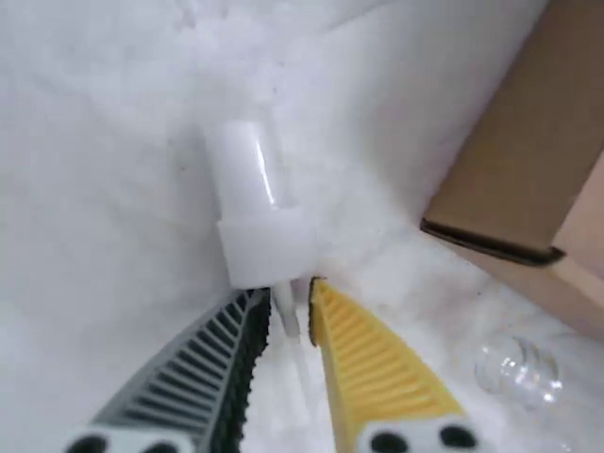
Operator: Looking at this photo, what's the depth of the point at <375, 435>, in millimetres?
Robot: about 76 mm
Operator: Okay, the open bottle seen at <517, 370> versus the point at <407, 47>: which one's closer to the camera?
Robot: the point at <407, 47>
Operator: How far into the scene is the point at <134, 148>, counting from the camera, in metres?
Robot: about 0.119 m
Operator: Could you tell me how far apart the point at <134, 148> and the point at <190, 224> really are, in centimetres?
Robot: about 2.6 cm
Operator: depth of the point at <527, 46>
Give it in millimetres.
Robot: about 143 mm
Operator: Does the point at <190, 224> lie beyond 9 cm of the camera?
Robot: yes
